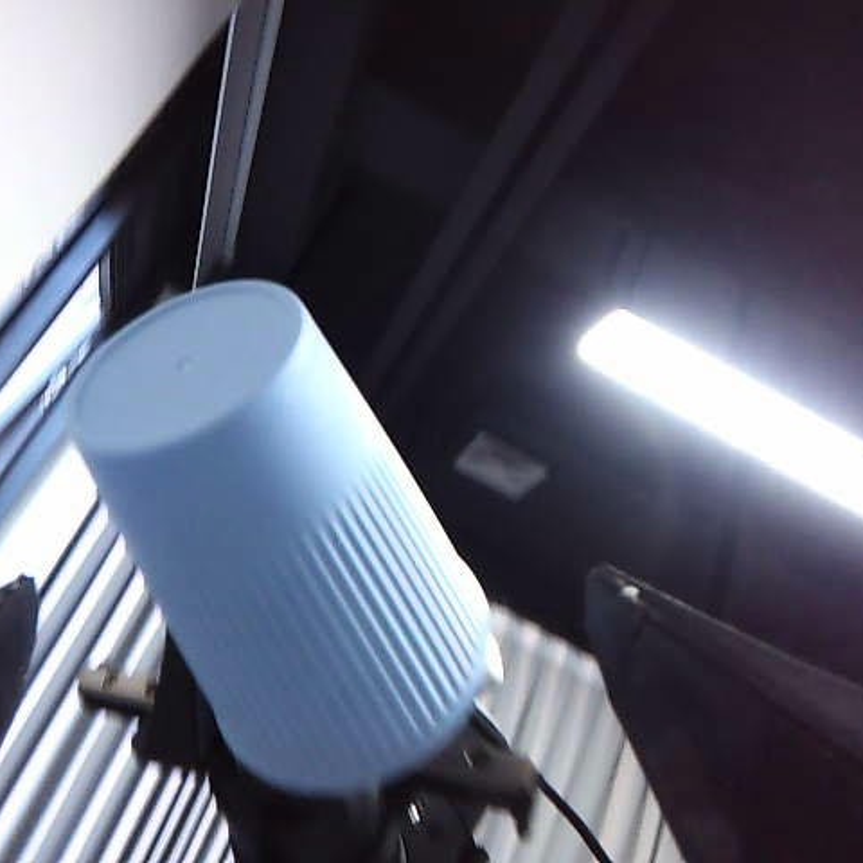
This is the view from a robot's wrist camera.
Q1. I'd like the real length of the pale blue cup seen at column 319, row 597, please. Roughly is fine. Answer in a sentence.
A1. The longest side of the pale blue cup seen at column 319, row 597 is approximately 14 centimetres.

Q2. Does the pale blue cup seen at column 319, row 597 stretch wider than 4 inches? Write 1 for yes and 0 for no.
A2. 0

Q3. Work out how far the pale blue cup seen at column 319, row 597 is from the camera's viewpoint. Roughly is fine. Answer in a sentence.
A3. Looking through the camera, the pale blue cup seen at column 319, row 597 is about 19 centimetres away.

